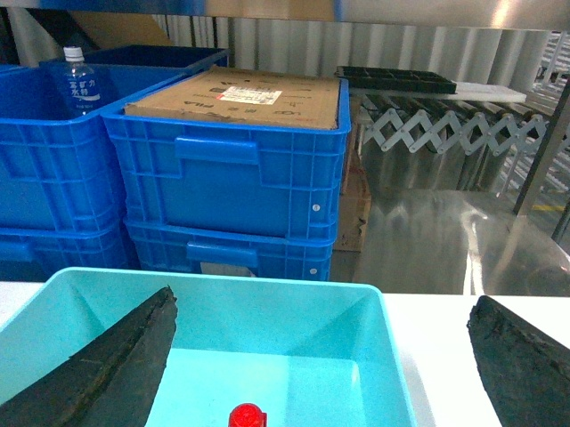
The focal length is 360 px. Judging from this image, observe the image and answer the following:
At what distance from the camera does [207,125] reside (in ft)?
1.421

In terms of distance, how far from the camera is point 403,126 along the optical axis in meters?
1.303

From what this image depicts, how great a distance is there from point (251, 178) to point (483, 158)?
6.491 ft

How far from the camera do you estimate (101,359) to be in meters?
0.072

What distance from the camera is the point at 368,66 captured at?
186.1 cm

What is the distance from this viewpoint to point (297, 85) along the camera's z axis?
70.6 centimetres

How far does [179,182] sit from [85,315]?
199mm

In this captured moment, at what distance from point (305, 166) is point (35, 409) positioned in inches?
16.00

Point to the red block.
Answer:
(246,416)

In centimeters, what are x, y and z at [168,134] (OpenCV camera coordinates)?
(-15.2, -11.0, 44.9)

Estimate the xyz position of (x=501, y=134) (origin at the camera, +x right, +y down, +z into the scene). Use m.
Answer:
(0.820, -0.337, 1.368)

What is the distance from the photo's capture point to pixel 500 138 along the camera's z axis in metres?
1.380

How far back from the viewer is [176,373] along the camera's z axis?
37.0cm

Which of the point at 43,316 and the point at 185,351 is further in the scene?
the point at 185,351

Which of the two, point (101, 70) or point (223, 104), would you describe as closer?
point (223, 104)

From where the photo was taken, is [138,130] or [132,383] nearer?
[132,383]

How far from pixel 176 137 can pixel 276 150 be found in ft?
0.409

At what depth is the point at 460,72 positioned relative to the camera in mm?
1822
